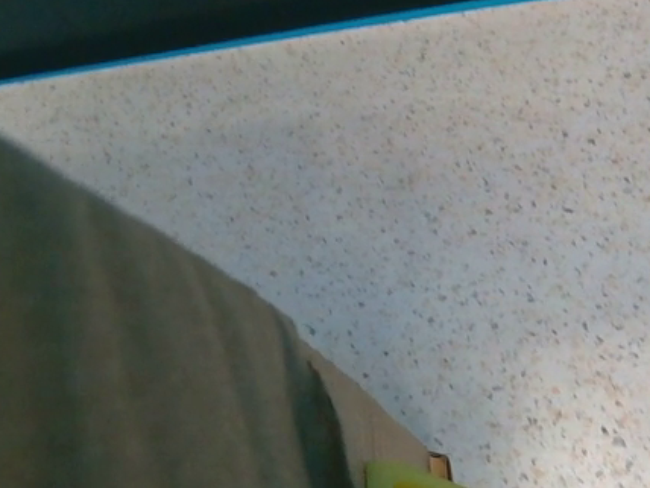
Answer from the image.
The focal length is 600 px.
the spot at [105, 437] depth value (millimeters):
49
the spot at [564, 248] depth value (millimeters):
291
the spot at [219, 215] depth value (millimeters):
353
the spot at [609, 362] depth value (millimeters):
259
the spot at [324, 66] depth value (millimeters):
394
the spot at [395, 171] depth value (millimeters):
339
